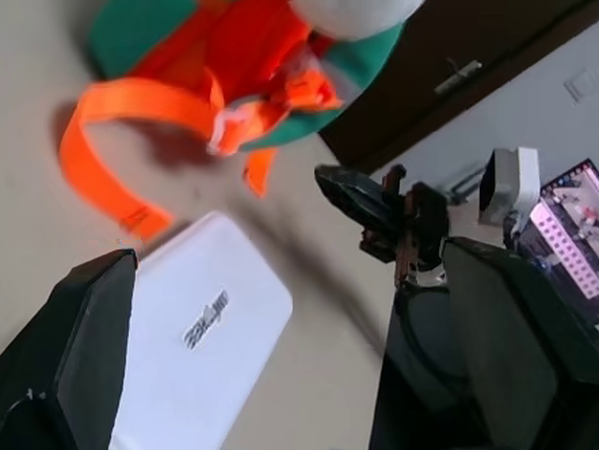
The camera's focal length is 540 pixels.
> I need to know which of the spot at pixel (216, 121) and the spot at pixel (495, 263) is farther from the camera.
spot at pixel (216, 121)
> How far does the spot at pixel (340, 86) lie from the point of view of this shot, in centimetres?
42.8
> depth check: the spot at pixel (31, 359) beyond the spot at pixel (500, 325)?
No.
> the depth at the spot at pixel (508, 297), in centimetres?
9.6
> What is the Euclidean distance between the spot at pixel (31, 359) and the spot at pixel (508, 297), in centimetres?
8.0
